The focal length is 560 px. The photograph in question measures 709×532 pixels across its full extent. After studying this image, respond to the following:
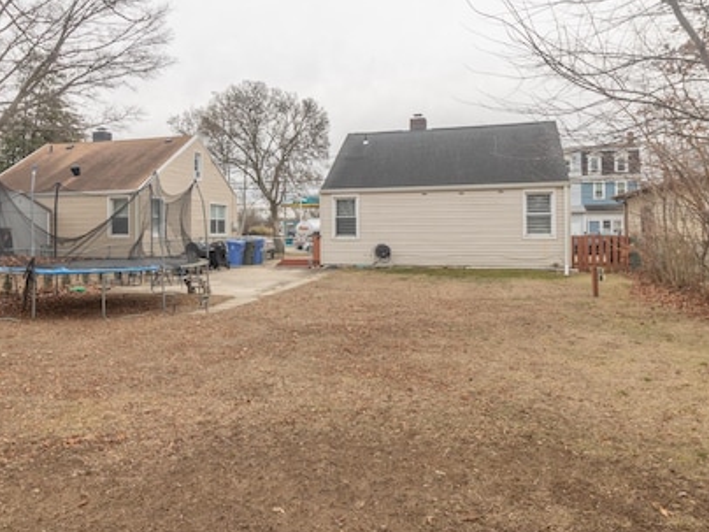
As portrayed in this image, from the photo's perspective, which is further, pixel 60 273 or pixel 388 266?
pixel 388 266

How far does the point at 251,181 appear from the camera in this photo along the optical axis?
3413cm

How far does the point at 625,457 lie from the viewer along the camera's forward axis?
352cm

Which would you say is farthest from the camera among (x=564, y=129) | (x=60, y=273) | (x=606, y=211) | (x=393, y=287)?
(x=606, y=211)

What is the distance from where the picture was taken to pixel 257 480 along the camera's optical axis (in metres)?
3.06

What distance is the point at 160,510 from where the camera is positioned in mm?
2684

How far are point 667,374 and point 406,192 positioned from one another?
41.7 feet

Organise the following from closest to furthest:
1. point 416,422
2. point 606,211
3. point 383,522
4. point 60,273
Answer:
point 383,522 → point 416,422 → point 60,273 → point 606,211

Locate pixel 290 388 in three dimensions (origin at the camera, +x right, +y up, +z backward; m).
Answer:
(-0.57, -1.07, -4.82)

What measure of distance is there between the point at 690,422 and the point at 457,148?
1552 centimetres

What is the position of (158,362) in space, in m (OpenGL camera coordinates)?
(-2.09, -1.03, -5.77)

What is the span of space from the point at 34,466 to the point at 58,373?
2416 millimetres

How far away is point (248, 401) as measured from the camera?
4.47 metres

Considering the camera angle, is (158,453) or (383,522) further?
(158,453)

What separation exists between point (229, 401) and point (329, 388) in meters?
0.88

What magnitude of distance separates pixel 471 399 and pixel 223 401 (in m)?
2.01

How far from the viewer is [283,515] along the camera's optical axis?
8.84 ft

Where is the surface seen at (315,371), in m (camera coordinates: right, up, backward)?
(-0.40, -1.03, -5.42)

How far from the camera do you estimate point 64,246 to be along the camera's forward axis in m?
10.2

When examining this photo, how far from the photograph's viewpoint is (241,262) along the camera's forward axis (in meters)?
20.5

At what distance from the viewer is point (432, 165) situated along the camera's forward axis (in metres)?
18.3

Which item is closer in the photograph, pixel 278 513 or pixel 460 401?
pixel 278 513

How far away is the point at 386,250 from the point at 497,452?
14383 millimetres
